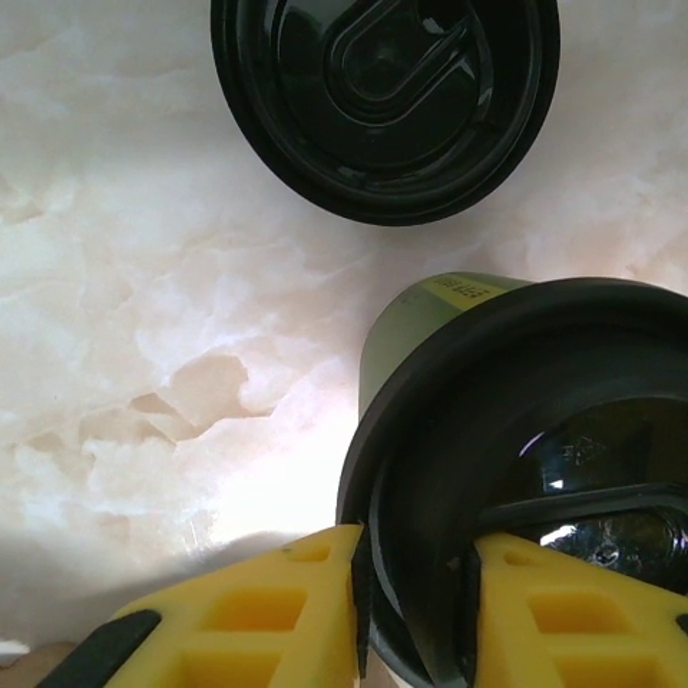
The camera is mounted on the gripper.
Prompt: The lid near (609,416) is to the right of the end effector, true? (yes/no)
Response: yes

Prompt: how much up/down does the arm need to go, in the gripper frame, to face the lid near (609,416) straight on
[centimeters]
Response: up by 2.4 cm

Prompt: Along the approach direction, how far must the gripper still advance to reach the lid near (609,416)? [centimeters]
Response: approx. 0.6 cm

